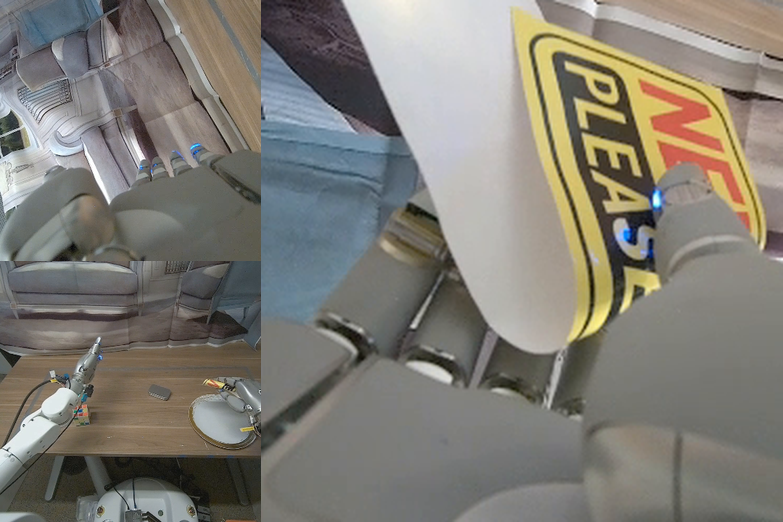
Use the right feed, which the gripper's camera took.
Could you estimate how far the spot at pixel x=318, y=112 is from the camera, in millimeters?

Looks like 603 mm.

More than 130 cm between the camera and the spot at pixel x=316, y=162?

No

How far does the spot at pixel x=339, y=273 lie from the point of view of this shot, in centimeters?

The camera is 65.3 cm from the spot at pixel x=339, y=273.

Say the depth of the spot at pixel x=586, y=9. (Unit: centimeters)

That's 59.7 cm.

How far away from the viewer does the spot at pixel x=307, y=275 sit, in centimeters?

Somewhere near 65.0 cm.

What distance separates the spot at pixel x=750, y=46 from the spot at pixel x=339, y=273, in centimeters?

approx 62.3 cm

